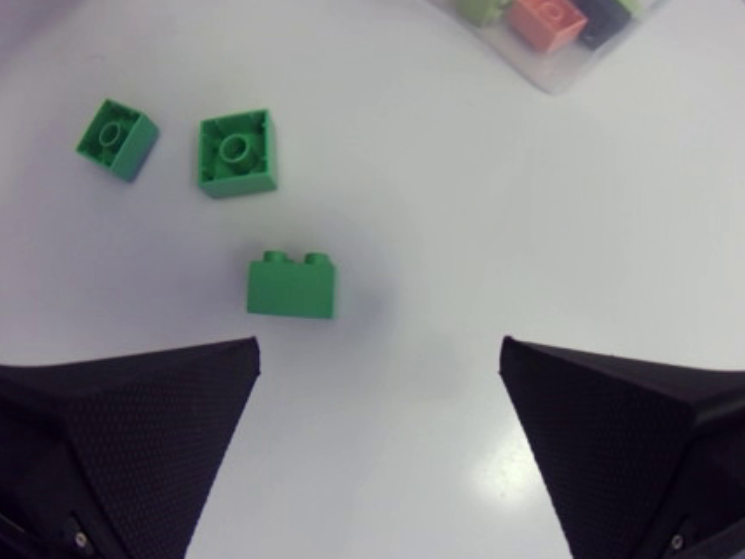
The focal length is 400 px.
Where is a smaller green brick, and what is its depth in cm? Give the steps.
Pixel: (289, 291)
Edge pixels: (248, 282), (333, 286)
Apparent span = sqrt((333 - 248)**2 + (286 - 282)**2) = 85 px
Physical span ~ 3.1 cm
Distance = focal length * physical span / apparent span = 400 * 3.1 / 85 = 14.6 cm
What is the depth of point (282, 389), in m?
0.159
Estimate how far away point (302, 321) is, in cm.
16.5
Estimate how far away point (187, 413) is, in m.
0.065
